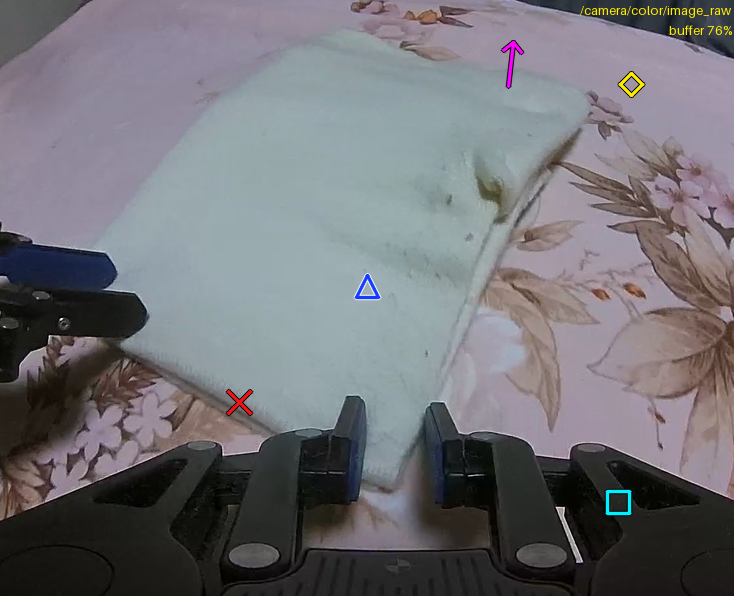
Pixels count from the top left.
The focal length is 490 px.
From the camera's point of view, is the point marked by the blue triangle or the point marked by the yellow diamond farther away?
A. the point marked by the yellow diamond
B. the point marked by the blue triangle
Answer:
A.
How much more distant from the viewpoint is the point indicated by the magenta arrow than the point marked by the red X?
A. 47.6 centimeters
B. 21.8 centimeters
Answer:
B.
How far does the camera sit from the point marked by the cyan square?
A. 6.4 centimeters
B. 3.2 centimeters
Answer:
A.
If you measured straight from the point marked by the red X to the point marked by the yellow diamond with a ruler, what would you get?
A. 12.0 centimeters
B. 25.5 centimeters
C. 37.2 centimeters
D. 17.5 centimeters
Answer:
C.
